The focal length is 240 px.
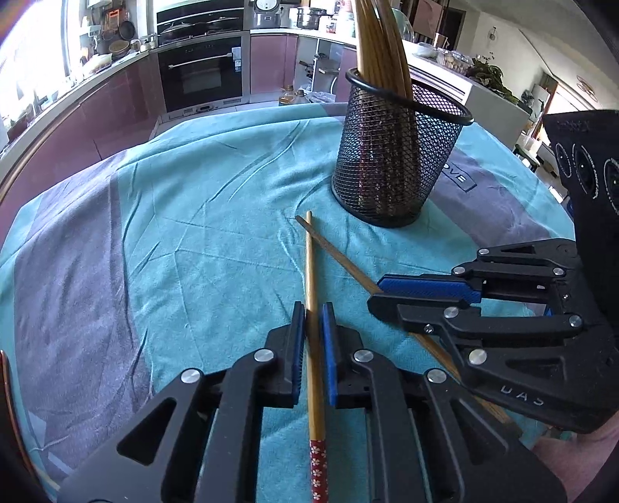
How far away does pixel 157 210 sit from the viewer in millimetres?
152

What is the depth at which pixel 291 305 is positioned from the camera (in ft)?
0.41

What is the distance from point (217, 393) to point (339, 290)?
8.8 centimetres

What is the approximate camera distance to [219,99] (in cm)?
177.4

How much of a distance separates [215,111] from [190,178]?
2161 millimetres

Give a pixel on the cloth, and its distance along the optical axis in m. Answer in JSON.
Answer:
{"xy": [217, 217], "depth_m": 0.156}

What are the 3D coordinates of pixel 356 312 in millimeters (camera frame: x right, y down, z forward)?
(25, 34, 127)

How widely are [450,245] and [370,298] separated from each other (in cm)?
9.3

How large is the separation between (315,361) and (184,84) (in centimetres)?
232.8

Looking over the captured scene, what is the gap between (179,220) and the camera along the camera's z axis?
0.493ft

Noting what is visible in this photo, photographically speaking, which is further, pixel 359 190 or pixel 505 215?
pixel 505 215

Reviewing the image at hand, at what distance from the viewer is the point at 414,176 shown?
0.441 feet

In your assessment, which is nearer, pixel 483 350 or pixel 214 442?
pixel 214 442

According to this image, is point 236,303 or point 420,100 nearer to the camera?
point 236,303

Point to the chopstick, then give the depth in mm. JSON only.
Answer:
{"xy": [312, 310], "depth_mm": 121}

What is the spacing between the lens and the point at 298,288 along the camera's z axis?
13.2 cm

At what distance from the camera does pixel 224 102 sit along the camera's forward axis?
1816mm

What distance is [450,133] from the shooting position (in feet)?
0.36

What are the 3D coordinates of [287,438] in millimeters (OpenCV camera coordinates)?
(-11, 88, 84)
